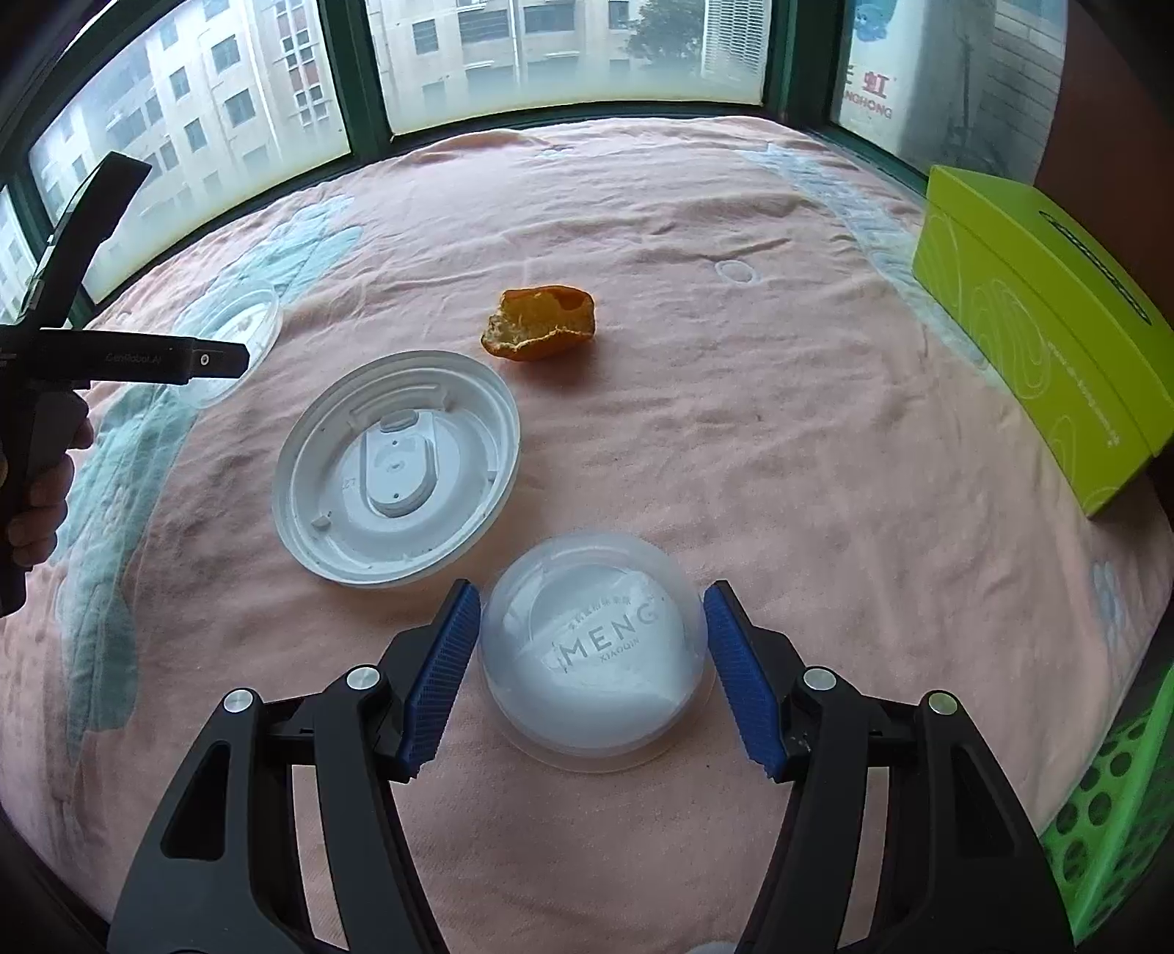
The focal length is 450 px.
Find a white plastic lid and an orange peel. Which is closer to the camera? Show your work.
White plastic lid: pixel (397, 470), depth ≈ 15.4 cm
Orange peel: pixel (540, 323), depth ≈ 18.0 cm
Comparison: 15.4 < 18.0
Closer: white plastic lid
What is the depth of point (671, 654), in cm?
11.0
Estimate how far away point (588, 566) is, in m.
0.128
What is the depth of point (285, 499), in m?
0.138
